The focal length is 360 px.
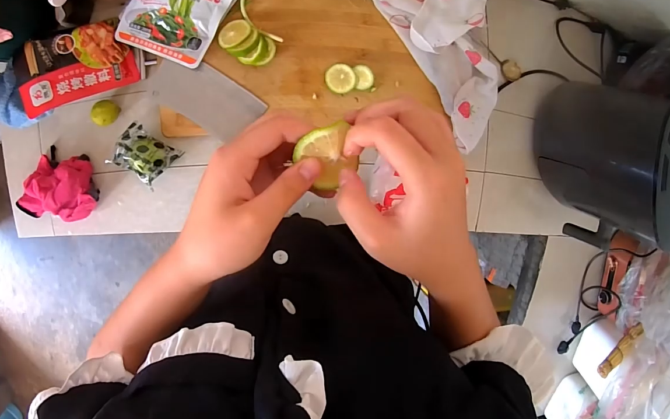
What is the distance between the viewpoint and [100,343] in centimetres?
25.7

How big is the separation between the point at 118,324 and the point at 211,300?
0.284 ft

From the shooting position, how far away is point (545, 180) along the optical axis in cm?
63.8

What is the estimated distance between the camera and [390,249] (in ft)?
0.70

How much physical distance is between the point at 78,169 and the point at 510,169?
775mm

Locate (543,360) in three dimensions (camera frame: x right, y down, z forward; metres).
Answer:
(0.223, 0.138, 0.297)

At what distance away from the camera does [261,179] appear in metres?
0.24

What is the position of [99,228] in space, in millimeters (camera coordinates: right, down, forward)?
(-413, 24, 535)

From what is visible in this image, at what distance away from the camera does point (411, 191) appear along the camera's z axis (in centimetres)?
19.9

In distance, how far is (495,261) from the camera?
3.043ft

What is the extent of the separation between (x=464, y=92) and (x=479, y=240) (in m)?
0.57

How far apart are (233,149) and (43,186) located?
0.47 m

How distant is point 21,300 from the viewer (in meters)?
1.34

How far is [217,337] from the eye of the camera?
0.23 metres

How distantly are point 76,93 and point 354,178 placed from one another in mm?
448

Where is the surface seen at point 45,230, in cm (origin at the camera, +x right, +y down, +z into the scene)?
(-54.4, 2.1, 51.7)

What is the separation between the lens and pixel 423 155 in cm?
19.1
